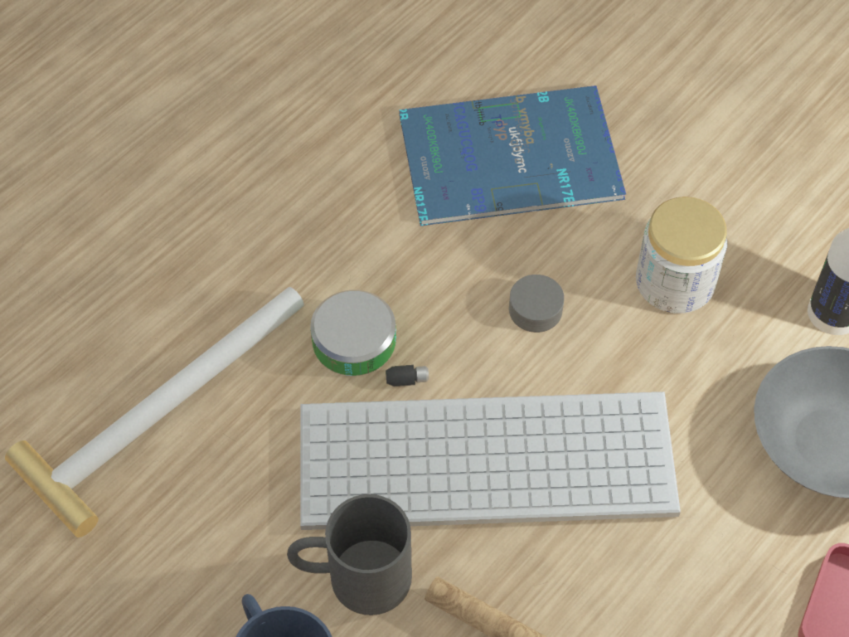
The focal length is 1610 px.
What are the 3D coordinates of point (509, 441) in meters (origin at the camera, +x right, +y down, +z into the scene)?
(0.082, 0.119, 1.548)

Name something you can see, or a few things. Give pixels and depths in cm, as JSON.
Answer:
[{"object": "can", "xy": [353, 333], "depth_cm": 159.2}, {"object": "mug", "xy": [363, 546], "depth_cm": 150.5}]

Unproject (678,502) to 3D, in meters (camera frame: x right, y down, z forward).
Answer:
(0.240, 0.174, 1.519)

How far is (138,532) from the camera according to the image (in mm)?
1517

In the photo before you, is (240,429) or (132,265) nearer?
(240,429)

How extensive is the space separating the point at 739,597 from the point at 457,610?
0.861 feet

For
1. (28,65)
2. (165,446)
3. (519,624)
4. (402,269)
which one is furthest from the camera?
(28,65)

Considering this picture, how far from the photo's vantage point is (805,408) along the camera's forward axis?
1.581 m

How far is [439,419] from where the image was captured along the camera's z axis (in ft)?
5.122

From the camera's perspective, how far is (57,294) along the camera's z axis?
1.658 m

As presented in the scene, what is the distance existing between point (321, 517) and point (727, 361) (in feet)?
1.441

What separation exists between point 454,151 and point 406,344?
24.3 cm

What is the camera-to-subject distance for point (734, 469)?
5.088 ft

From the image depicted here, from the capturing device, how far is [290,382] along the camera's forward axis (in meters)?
1.602

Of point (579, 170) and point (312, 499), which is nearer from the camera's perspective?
point (312, 499)

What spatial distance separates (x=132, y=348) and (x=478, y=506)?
392 millimetres

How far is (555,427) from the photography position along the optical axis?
5.106 feet

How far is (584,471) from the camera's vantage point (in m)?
1.531
